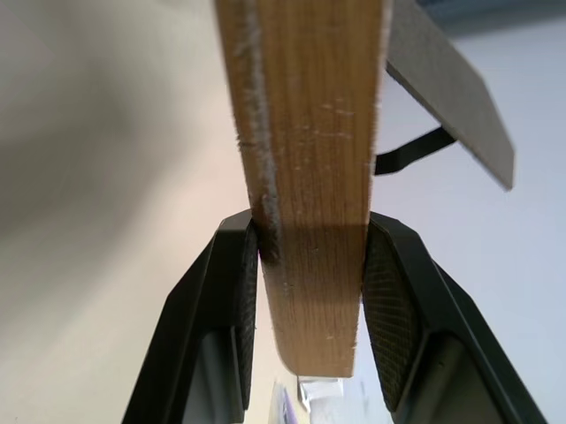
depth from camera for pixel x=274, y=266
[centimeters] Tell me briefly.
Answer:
Looking through the camera, pixel x=274, y=266 is about 8.9 centimeters away.
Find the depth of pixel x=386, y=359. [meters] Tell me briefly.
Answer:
The distance from the camera to pixel x=386, y=359 is 0.076 meters.
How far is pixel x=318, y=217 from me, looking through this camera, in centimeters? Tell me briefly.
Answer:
The distance between the lens and pixel x=318, y=217 is 7.7 centimeters.
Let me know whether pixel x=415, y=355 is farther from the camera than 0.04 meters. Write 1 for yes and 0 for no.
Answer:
1
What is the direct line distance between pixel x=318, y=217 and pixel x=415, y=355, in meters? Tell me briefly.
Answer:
As the crow flies, pixel x=318, y=217 to pixel x=415, y=355 is 0.033 meters.
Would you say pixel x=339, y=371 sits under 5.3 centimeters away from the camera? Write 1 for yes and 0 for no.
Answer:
0
